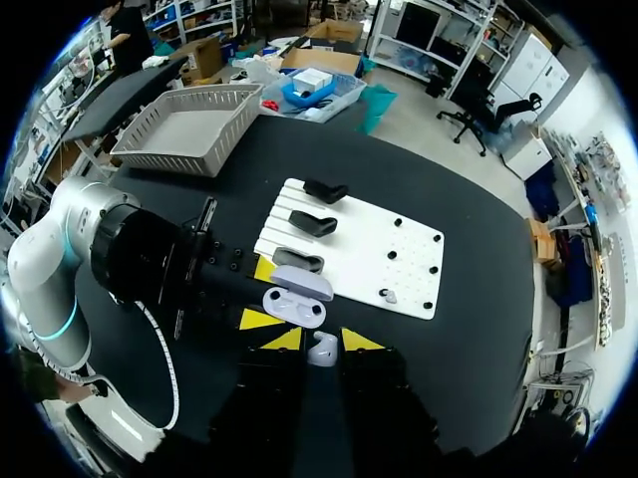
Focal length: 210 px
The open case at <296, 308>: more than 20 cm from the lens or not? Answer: nope
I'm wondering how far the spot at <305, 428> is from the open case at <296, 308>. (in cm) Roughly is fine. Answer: 24 cm
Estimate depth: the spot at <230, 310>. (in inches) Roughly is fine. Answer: 6 in
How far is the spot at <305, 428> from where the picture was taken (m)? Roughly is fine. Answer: 0.23 m
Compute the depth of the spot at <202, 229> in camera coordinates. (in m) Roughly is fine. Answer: 0.16 m
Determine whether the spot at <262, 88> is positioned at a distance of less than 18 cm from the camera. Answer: nope
